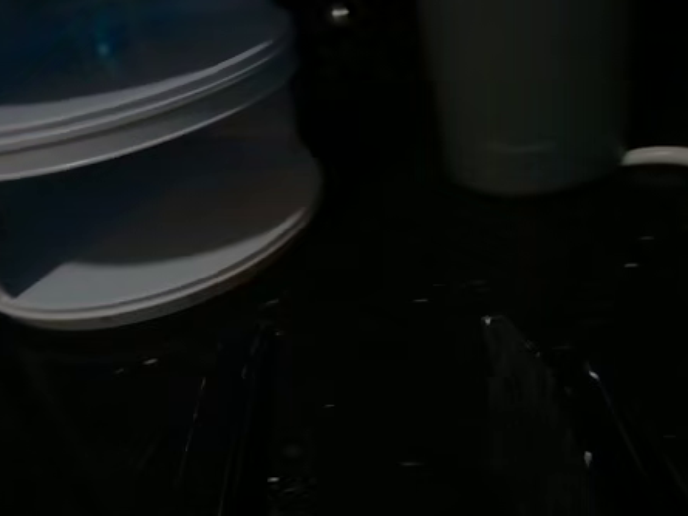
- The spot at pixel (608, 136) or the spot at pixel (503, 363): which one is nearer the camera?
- The spot at pixel (503, 363)
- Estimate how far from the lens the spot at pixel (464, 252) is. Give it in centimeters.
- 34.1 centimeters
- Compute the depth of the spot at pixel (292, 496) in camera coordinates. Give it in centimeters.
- 22.7 centimeters
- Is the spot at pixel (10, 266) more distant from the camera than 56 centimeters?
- No
